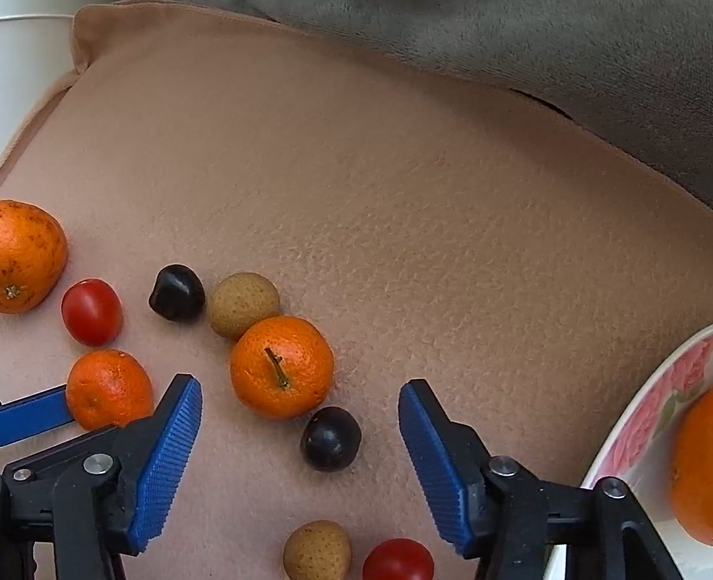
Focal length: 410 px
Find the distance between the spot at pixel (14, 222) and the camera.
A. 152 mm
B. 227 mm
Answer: A.
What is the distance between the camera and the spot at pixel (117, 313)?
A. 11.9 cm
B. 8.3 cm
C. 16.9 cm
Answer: C.
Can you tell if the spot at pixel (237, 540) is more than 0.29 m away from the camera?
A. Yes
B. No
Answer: B.
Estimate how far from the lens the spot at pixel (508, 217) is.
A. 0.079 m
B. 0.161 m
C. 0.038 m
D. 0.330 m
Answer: B.
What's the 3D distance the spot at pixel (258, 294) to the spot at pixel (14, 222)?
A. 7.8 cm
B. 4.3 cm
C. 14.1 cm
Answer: C.
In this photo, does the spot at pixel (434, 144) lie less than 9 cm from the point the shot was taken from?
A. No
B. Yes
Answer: A.
